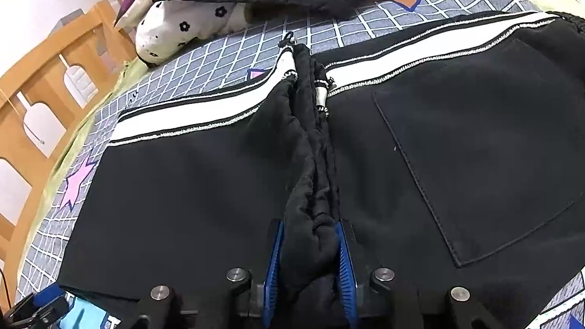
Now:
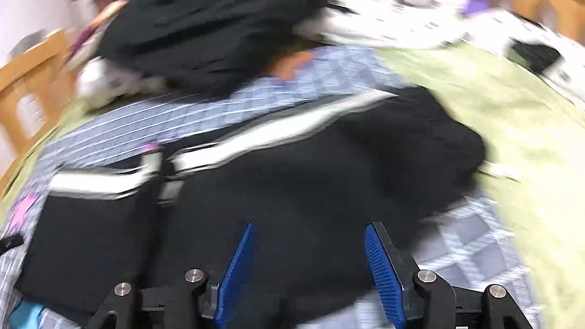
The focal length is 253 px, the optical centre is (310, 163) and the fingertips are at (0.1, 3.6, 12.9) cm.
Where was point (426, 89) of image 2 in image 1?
[575, 16]
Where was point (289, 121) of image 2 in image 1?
[460, 32]
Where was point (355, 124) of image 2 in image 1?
[537, 37]
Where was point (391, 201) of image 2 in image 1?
out of view
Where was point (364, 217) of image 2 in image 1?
out of view
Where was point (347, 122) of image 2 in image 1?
[525, 35]
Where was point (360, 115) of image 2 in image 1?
[536, 29]
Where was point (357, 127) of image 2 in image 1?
[542, 40]
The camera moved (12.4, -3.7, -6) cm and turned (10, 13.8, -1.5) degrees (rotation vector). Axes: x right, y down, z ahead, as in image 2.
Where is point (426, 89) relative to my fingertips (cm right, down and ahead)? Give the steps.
Match in image 1: (575, 16)
Lens distortion: too large to triangulate
Depth ≈ 25.7 cm
Right of the camera ≈ 13.2 cm
Down from the camera ≈ -8.4 cm
Offset = (right, down, depth) - fingertips = (13.2, -8.4, 25.7) - (0.1, 3.6, 12.9) = (13.1, -12.0, 12.8) cm
Between the fingers? no
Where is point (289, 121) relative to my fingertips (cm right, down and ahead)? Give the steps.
Match in image 1: (460, 32)
Lens distortion: too large to triangulate
Depth ≈ 29.9 cm
Right of the camera = (x - centre x) × depth / focal length = (289 - 310) × 29.9 / 253 = -2.5 cm
Down from the camera = (y - centre y) × depth / focal length = (121 - 163) × 29.9 / 253 = -5.0 cm
Offset = (right, down, depth) - fingertips = (-2.5, -5.0, 29.9) - (0.1, 3.6, 12.9) = (-2.6, -8.6, 17.0) cm
Between the fingers? no
